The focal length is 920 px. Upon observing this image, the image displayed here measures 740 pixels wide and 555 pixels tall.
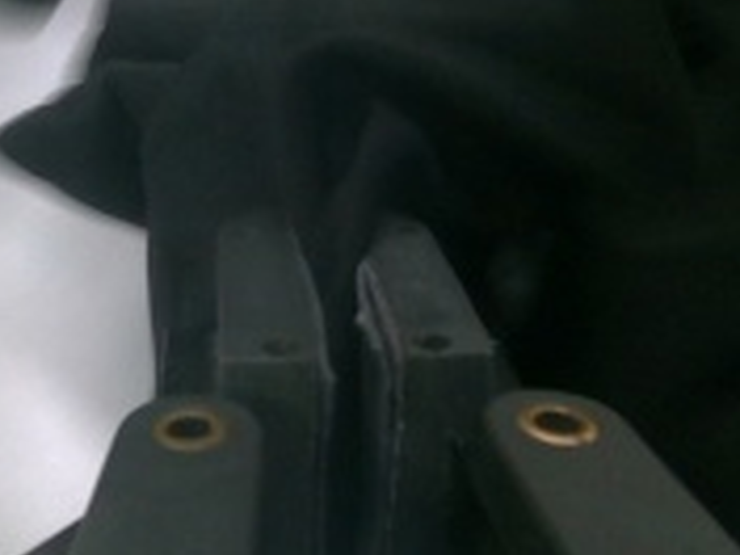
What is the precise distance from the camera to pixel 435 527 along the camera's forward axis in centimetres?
8.5

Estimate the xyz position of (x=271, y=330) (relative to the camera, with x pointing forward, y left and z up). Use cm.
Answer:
(8.1, 0.9, -0.5)

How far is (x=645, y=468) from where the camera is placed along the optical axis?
0.069 m

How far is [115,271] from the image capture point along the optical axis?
209 mm

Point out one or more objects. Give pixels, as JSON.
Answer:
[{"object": "black fabric", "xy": [645, 39]}]

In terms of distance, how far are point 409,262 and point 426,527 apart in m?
0.028

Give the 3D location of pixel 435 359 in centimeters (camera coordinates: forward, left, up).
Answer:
(8.0, -0.5, -0.7)

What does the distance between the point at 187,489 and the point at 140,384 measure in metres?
0.137

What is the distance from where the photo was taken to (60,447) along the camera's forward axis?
7.41 inches

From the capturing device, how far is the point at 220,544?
0.058 m

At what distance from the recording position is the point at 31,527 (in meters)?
0.180

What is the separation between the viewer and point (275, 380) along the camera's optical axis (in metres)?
0.077

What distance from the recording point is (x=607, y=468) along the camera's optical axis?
6.9 centimetres

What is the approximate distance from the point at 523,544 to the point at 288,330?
27 millimetres

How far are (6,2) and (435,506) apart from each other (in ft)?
0.453
